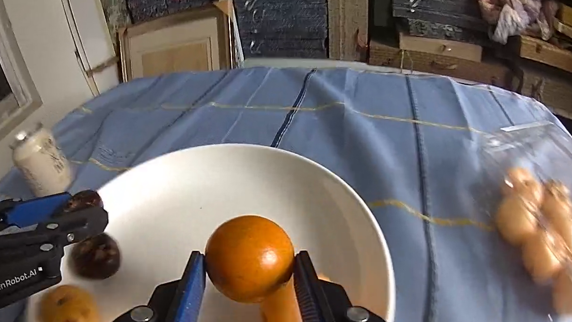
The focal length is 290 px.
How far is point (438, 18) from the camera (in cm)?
75.5
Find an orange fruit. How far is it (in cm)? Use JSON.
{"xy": [248, 253], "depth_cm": 11.0}
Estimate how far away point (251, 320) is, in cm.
16.5
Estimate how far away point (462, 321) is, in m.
0.135
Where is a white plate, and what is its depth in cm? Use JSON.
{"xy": [164, 208], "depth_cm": 24.9}
